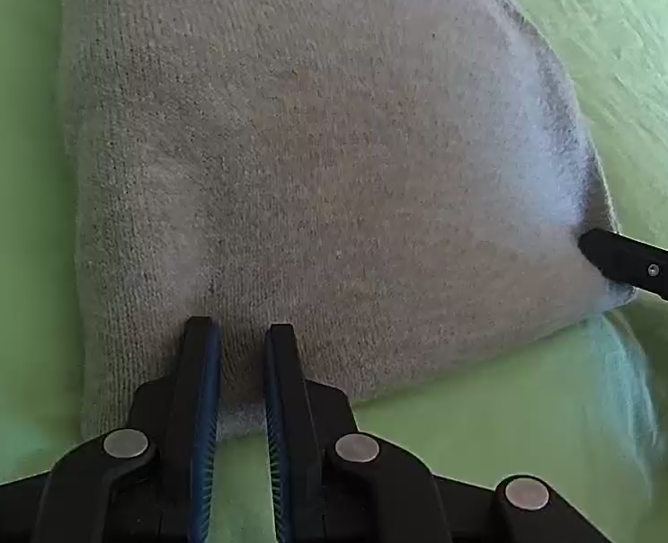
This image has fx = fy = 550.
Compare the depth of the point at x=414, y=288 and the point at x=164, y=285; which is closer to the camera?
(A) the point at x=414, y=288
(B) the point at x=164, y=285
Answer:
B
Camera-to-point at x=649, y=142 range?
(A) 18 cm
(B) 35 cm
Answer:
B
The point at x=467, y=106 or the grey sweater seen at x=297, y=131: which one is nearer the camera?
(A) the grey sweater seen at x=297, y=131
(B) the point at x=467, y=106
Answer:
A
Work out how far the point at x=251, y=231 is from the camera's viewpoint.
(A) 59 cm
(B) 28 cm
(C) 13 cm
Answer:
C
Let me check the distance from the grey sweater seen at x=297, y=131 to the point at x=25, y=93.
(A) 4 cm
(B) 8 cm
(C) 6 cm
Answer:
B
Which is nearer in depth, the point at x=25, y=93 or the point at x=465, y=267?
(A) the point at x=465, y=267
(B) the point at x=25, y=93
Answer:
B
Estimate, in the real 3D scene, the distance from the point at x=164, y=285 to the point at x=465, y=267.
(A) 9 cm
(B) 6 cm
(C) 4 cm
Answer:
A
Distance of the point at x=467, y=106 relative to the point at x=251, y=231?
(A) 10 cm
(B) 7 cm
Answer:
A
